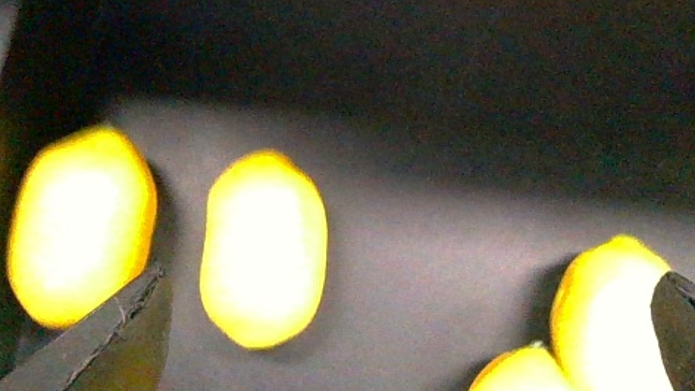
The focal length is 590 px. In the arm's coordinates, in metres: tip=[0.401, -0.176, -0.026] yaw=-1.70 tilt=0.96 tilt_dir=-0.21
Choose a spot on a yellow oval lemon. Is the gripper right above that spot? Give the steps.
Yellow oval lemon: pixel (263, 269)
Spot straight below the gripper: (329, 374)
Offset right in the image: about -0.031 m
Offset up in the image: about 0.037 m
Image right, in the arm's axes = (cos(yaw), sin(yaw)) = (cos(-1.70), sin(-1.70)) = (-0.129, -0.992)
Image up, in the arm's axes = (-sin(yaw), cos(yaw)) = (0.992, -0.129)
Move = offset right * image right + offset up * image up = -0.031 * (-0.129, -0.992) + 0.037 * (0.992, -0.129) = (0.041, 0.026) m
Goal = tip + move = (0.401, -0.176) + (0.041, 0.026) = (0.442, -0.150) m
Distance to move = sqrt(0.041^2 + 0.026^2) = 0.049 m
Lined up (within 0.02 m)? 0.049 >= 0.02, so no
